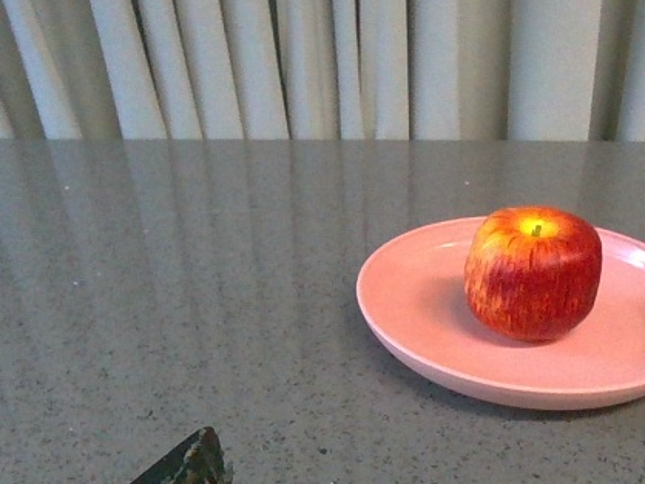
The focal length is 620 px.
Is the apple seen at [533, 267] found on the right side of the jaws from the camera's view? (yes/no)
Yes

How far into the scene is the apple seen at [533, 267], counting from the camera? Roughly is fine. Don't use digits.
Twenty-nine centimetres

